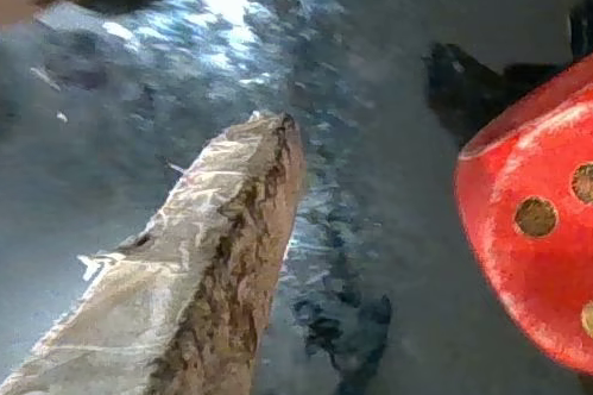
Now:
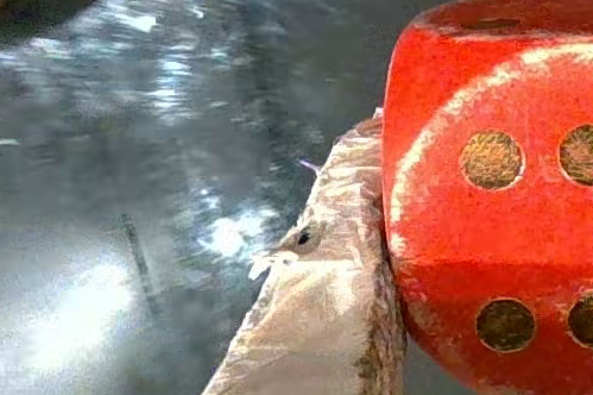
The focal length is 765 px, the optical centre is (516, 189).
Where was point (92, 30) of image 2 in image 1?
[185, 3]
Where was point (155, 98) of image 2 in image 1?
[232, 63]
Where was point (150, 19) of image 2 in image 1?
out of view
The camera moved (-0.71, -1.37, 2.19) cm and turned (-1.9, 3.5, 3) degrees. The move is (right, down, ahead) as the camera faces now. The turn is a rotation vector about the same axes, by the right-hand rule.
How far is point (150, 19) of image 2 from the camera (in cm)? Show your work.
Same point in image 1: out of view, so can't triangulate
Depth by eye ≈ 16.2 cm
